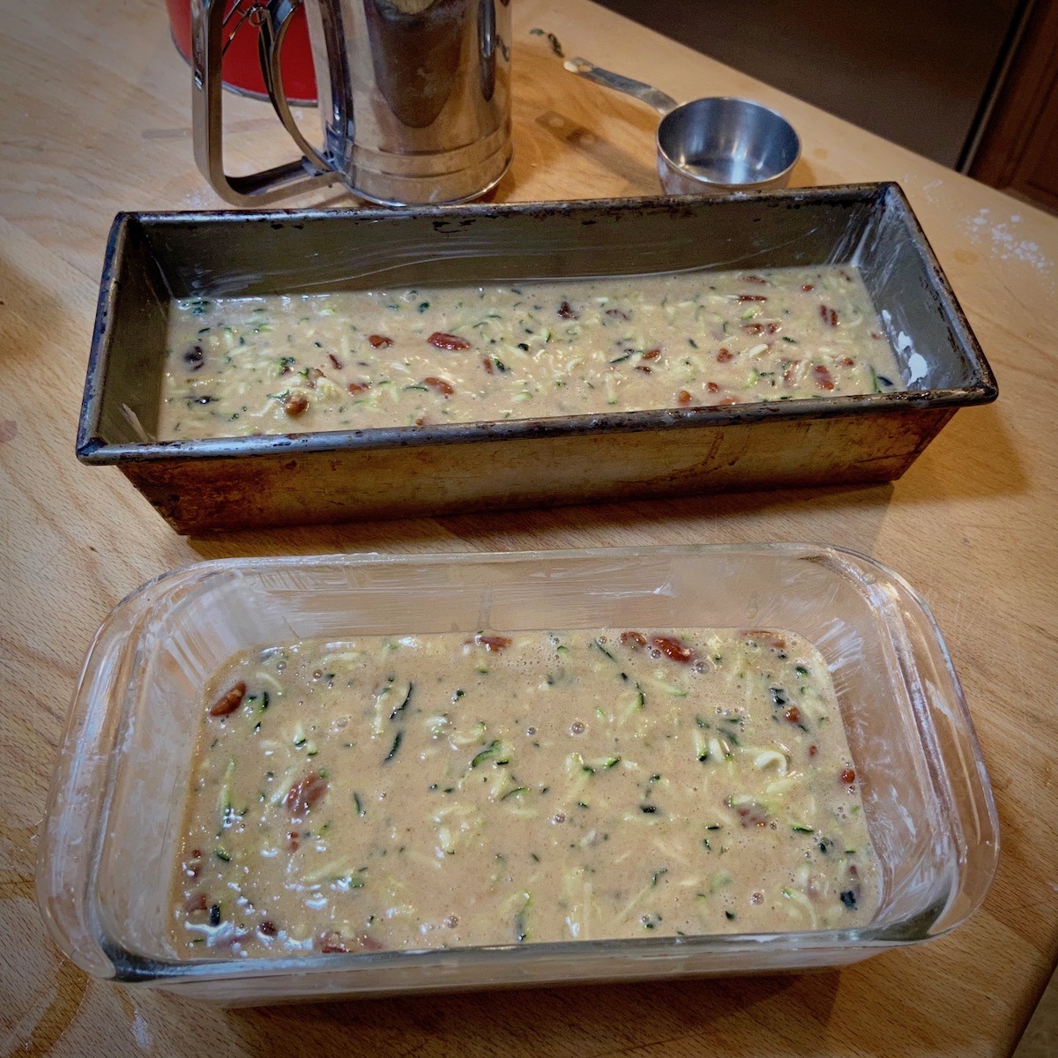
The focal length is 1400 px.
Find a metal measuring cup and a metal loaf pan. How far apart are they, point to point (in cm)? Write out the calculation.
Metal measuring cup: at (711, 138), depth ~ 58.6 cm
Metal loaf pan: at (522, 443), depth ~ 43.7 cm
Gap in the image plane ~ 15.8 cm
Depth gap = 58.6 - 43.7 = 14.9 cm
Total distance = sqrt(gap in the image plane**2 + depth gap**2) = sqrt(15.8**2 + 14.9**2) = 21.7 cm
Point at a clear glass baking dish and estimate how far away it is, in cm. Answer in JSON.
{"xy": [511, 596], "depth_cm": 42.8}
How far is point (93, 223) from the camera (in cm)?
56.4
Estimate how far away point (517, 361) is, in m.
0.507
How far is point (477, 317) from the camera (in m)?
0.521
